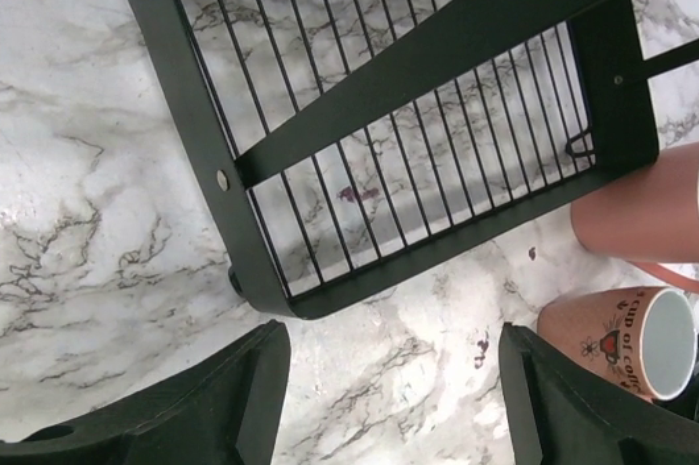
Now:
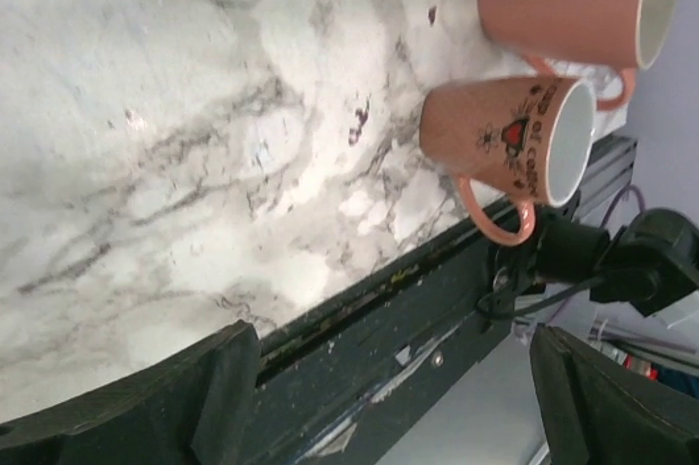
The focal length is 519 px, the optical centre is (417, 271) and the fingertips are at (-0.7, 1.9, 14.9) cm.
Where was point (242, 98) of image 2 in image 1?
[388, 357]
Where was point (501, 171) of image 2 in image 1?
[608, 375]
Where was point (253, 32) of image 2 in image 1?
[393, 312]
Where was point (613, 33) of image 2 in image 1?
[689, 240]
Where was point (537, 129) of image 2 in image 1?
[627, 340]
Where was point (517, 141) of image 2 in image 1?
[613, 351]
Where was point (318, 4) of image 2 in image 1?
[437, 279]
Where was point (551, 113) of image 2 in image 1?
[637, 325]
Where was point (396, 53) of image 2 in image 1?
[505, 290]
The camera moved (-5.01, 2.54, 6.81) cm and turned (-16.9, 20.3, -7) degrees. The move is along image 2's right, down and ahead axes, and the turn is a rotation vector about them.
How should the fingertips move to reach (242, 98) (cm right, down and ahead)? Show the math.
Same point in image 1: (388, 357)
Lens distortion: small
With the camera's turn undone = (388, 357) rotated by (16.9, -20.3, 7) degrees = (189, 186)
Shift in y = 186 - 98 = 88 px
Pixels from centre = 186 - 271 = -85 px
Depth = (focal length × move down - pixels from centre × move ahead) / shift = (519 × 2.54 - (-85) × 6.81) / 88 = (1318.26 - (-578.85)) / 88 = 1897.11 / 88 = 21.6 cm
Right of the camera ≈ -7.4 cm
Down from the camera ≈ -7.3 cm
Offset = (right, down, depth) - fingertips = (-7.4, -7.3, 21.6) - (-0.7, 1.9, 14.9) = (-6.7, -9.2, 6.7) cm
Would closing now pinch that exact spot? no
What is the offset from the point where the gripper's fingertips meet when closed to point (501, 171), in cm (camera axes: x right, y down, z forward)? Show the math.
Same point in image 1: (608, 375)
Lens distortion: small
With the camera's turn undone = (608, 375) rotated by (16.9, -20.3, 7) degrees = (410, 228)
Shift in x = 410 - 501 = -91 px
Pixels from centre = 410 - 417 = -7 px
Depth = (focal length × move right - pixels from centre × move ahead) / shift = (519 × (-5.01) - (-7) × 6.81) / (-91) = (-2600.19 - (-47.67)) / (-91) = -2552.52 / (-91) = 28.0 cm
Right of the camera = (x - centre x) × depth / focal length = (501 - 417) × 28.0 / 519 = 4.5 cm
Down from the camera = (y - centre y) × depth / focal length = (171 - 271) × 28.0 / 519 = -5.4 cm
Offset = (right, down, depth) - fingertips = (4.5, -5.4, 28.0) - (-0.7, 1.9, 14.9) = (5.2, -7.3, 13.1) cm
Would closing now pinch that exact spot? no
